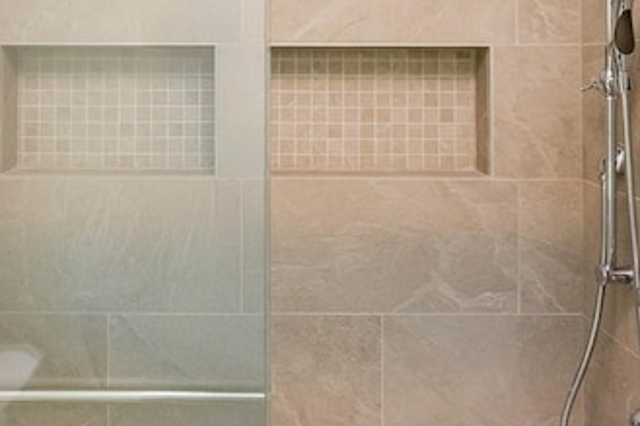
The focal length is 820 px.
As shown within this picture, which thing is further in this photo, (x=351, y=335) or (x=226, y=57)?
(x=351, y=335)

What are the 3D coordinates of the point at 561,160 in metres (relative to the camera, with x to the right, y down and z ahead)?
(0.54, -0.12, 1.86)

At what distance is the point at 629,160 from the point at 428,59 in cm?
56

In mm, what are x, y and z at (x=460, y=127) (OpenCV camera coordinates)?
(328, -201, 1949)

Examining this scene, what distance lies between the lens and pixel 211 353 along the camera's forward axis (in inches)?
36.6

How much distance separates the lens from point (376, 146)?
1928 mm

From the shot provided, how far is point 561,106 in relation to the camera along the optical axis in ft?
6.10

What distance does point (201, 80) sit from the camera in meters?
0.91

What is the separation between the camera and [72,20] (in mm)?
903

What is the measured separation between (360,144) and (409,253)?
0.28m

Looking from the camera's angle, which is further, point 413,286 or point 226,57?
point 413,286

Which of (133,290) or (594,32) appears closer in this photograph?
(133,290)

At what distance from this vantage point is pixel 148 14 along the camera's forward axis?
0.91 metres

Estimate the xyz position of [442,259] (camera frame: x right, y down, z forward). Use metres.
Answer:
(0.28, 0.11, 1.86)

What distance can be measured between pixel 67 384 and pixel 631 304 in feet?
3.83

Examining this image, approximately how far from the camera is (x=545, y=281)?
187 cm

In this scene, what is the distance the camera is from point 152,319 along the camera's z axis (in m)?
0.92

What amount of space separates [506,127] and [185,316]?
1130 mm

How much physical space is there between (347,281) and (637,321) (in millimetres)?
609

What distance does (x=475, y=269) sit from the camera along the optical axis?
1.87 m

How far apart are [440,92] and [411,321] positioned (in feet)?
1.77
